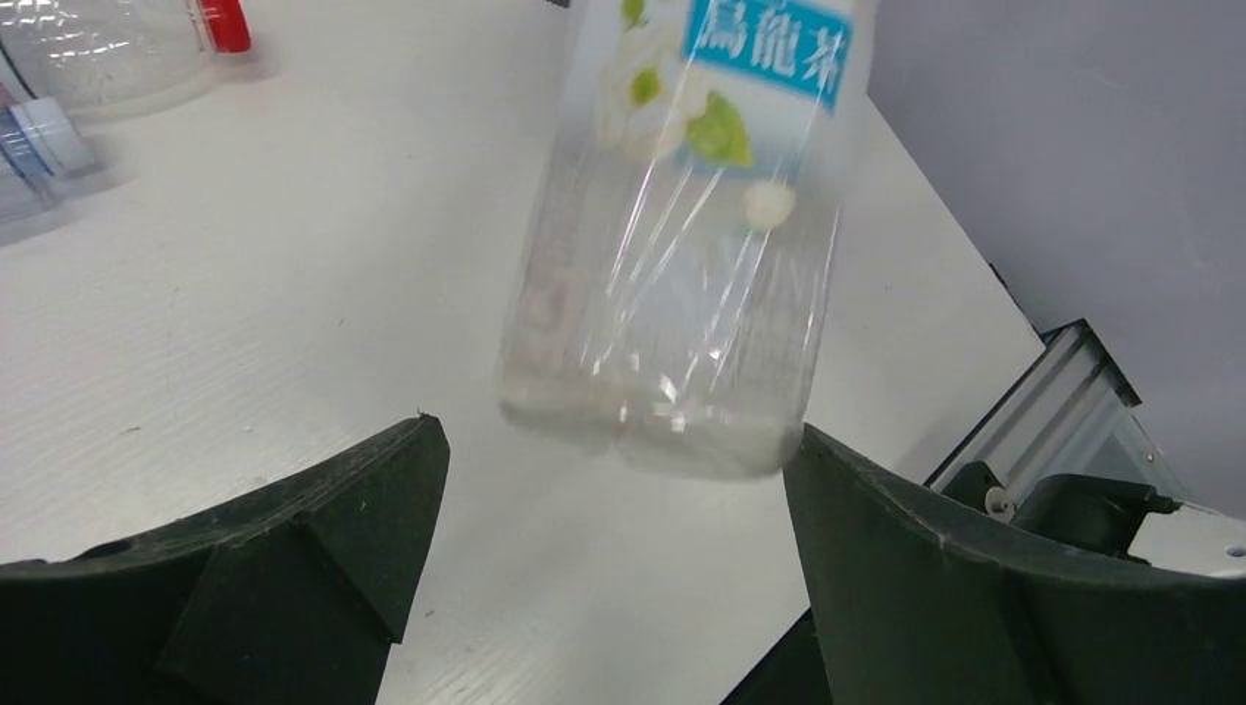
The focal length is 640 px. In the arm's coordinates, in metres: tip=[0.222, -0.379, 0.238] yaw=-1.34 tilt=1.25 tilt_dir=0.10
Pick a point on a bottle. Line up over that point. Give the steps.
Bottle: pixel (93, 52)
Going straight down, the gripper lands at: (476, 517)
Error right in the picture ≈ -0.216 m
Error up in the picture ≈ 0.215 m
Picture right, in the arm's axes = (cos(yaw), sin(yaw)) = (cos(-1.34), sin(-1.34)) = (0.229, -0.973)
Picture up, in the arm's axes = (-sin(yaw), cos(yaw)) = (0.973, 0.229)
Move = error right · picture right + error up · picture up = -0.216 · (0.229, -0.973) + 0.215 · (0.973, 0.229) = (0.160, 0.259) m
Target = tip + move = (0.222, -0.379) + (0.160, 0.259) = (0.382, -0.120) m
Distance to move = √(0.160² + 0.259²) = 0.304 m
Lined up before the move (within 0.02 m)? 0.304 ≥ 0.02, so no
